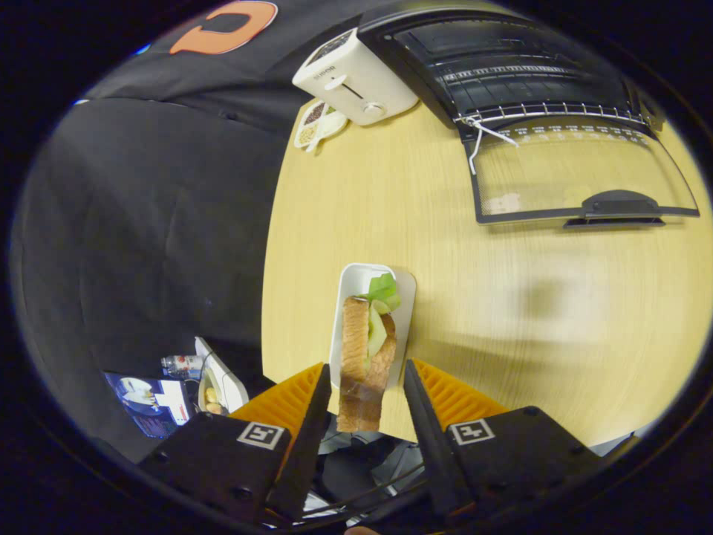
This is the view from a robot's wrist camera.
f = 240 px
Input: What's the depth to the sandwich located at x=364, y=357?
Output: 13.6 cm
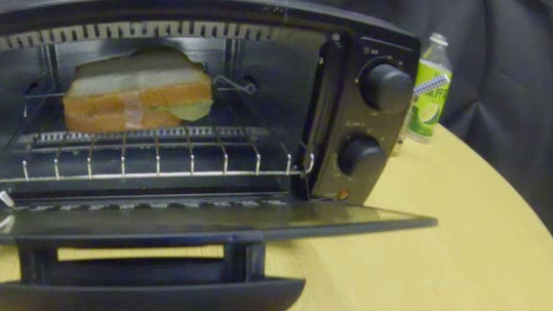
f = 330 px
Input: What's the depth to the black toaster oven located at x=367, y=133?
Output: 24.1 cm
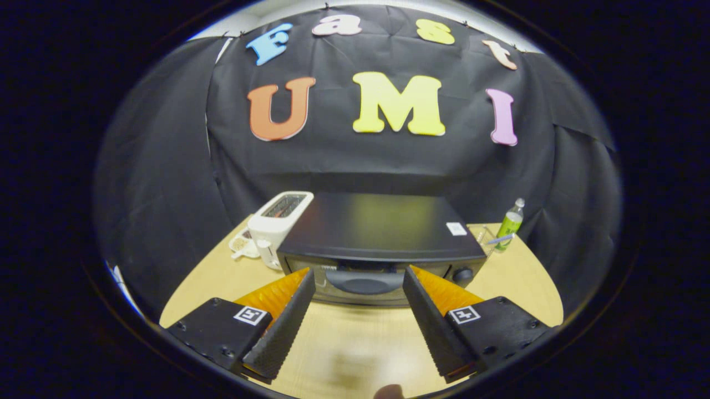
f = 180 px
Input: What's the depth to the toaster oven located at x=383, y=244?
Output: 25.6 cm
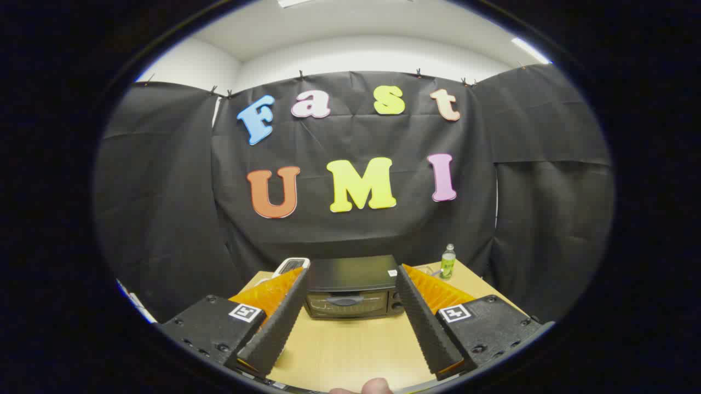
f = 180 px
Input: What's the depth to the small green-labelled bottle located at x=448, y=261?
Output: 63.1 cm
